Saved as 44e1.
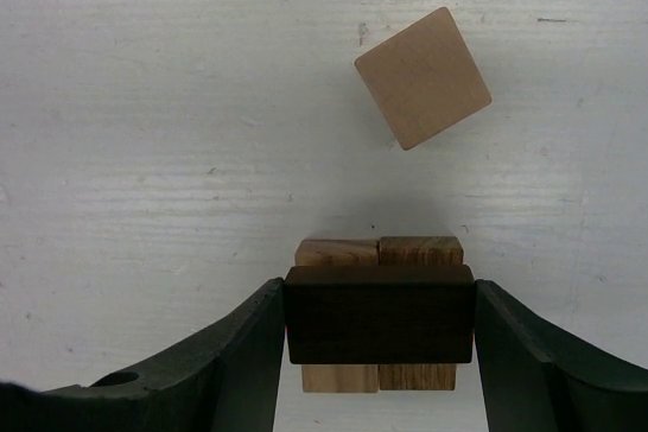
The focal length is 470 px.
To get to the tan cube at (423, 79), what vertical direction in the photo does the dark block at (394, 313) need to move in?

up

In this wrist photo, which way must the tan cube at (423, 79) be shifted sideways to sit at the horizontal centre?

left

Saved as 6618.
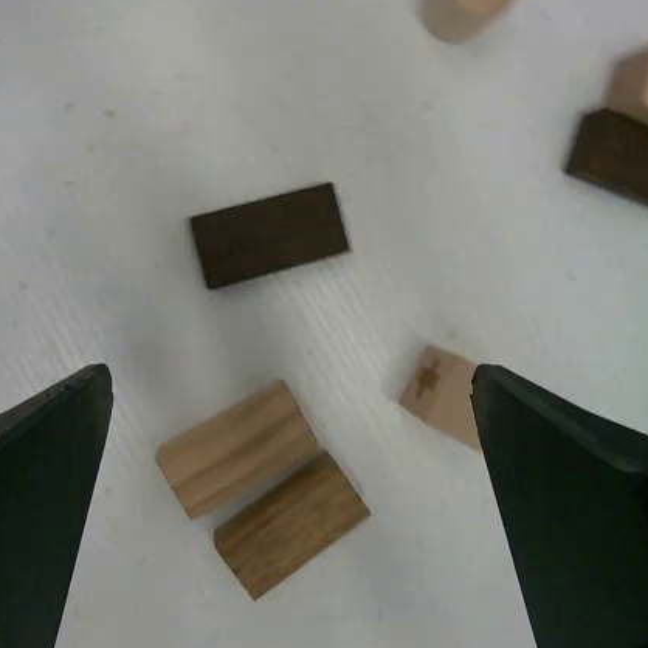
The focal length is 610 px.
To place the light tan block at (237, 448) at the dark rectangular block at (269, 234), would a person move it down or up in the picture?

up

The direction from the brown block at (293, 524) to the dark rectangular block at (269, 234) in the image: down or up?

up

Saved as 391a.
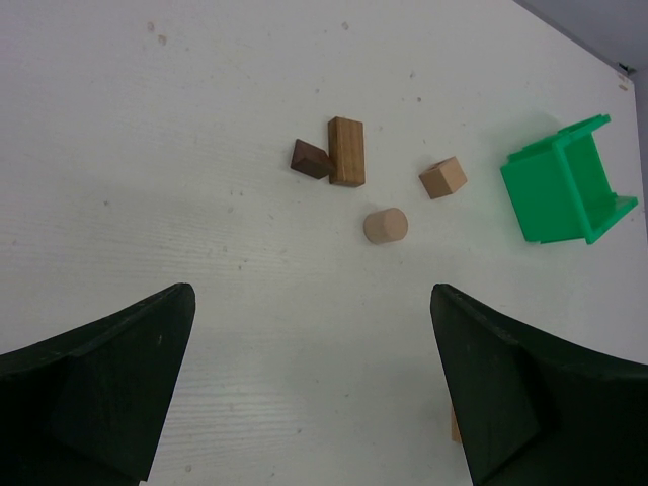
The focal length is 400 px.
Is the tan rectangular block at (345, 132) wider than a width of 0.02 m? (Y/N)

Y

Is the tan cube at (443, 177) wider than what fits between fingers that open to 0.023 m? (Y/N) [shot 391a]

Y

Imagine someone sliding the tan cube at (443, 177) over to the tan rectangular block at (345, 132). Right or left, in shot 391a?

left

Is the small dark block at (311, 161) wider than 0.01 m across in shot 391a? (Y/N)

Y

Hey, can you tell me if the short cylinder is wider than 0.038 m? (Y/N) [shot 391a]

N

